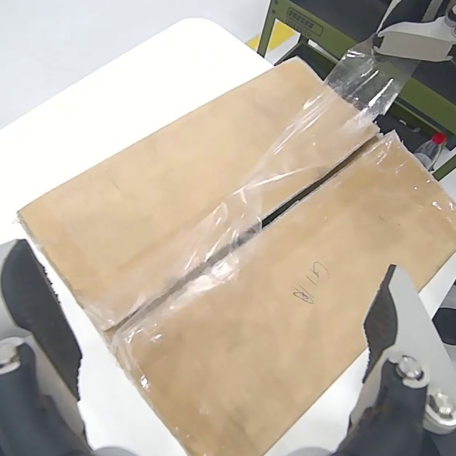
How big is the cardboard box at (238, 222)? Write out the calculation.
True span ≈ 24.1 cm
Endpoints: (165, 127), (348, 364)
Span in pixels = √((348 - 165)² + (364 - 127)²) = 299 px
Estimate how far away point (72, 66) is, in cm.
130.6
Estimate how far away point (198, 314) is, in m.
0.243
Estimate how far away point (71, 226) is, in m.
0.255
